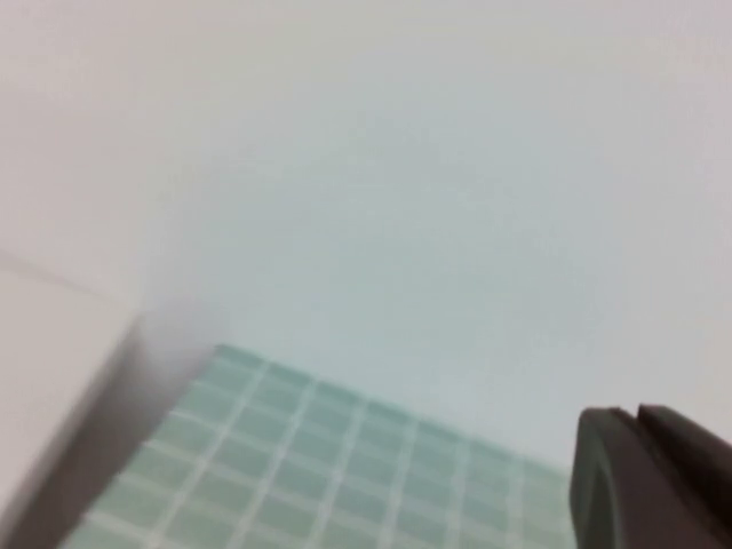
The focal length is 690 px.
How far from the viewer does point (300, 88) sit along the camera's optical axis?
55.5 cm

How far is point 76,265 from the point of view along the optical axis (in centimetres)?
67.6

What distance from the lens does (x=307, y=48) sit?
1.772 feet

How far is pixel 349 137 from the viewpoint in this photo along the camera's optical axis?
56.6 centimetres

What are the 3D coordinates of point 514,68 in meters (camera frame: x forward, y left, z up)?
(0.519, -0.113, 0.162)

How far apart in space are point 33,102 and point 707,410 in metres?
0.651

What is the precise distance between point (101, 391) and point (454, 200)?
0.367 m

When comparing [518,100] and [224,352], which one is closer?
[518,100]

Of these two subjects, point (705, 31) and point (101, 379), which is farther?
point (101, 379)

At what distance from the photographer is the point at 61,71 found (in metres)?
0.587

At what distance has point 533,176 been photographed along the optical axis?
552 mm

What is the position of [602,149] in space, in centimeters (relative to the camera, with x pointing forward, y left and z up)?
(53.4, -18.4, 10.4)

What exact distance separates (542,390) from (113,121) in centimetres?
45.2

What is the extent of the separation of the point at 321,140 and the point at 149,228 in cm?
19.1

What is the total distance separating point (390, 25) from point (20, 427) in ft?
1.391

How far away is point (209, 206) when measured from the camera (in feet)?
2.031

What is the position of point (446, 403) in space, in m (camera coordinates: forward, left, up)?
(0.669, -0.081, -0.115)

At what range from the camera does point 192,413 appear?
0.610 meters

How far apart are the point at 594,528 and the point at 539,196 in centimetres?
48.2

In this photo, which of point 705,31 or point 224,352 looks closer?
point 705,31

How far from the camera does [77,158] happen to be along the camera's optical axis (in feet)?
2.041
